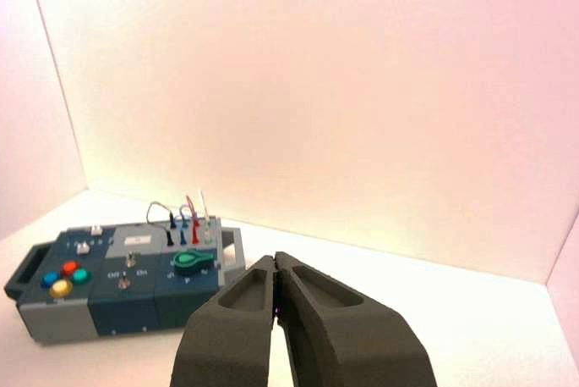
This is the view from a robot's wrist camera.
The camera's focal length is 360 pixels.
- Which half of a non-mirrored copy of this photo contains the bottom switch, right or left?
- left
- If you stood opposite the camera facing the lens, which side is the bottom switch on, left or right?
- right
